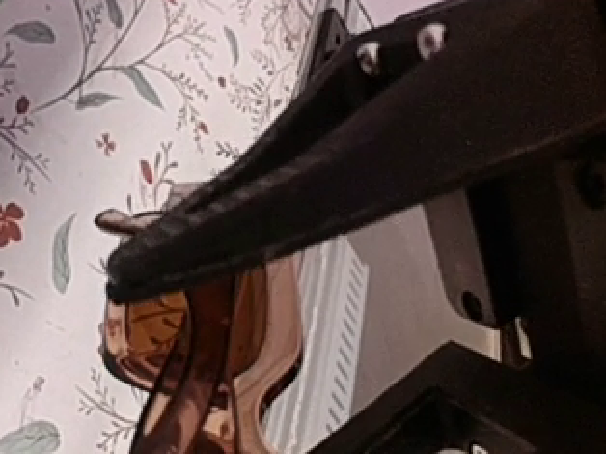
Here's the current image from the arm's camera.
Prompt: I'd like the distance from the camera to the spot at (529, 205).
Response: The spot at (529, 205) sits about 12.7 cm away.

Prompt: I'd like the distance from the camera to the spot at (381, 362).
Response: The spot at (381, 362) sits about 46.9 cm away.

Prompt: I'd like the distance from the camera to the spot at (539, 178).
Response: The spot at (539, 178) sits about 12.2 cm away.

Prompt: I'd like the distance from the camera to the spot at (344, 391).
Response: The spot at (344, 391) sits about 40.0 cm away.

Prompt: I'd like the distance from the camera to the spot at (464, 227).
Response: The spot at (464, 227) sits about 14.0 cm away.

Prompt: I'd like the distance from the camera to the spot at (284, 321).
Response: The spot at (284, 321) sits about 11.8 cm away.

